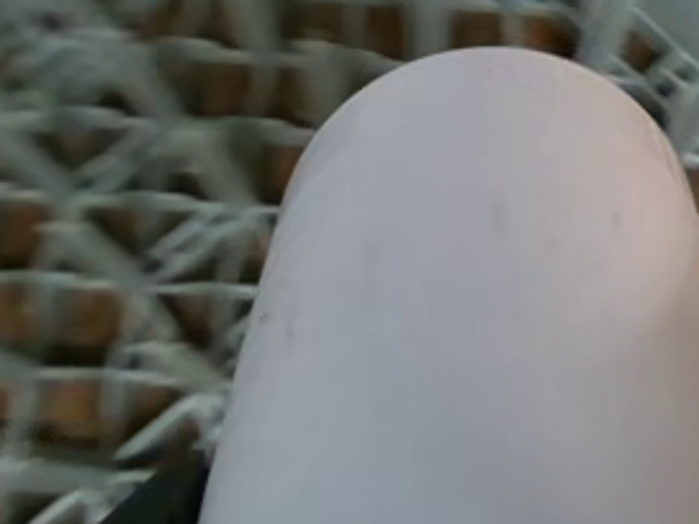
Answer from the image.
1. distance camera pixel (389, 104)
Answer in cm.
Around 11.3 cm.
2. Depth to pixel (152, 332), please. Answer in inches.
Estimated at 14.0 in.
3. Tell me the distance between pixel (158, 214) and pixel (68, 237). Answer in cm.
Around 3.8 cm, point to point.
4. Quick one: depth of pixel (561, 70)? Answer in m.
Around 0.113 m.
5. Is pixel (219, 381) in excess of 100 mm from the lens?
yes
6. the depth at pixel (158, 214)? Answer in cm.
About 37.3 cm from the camera.
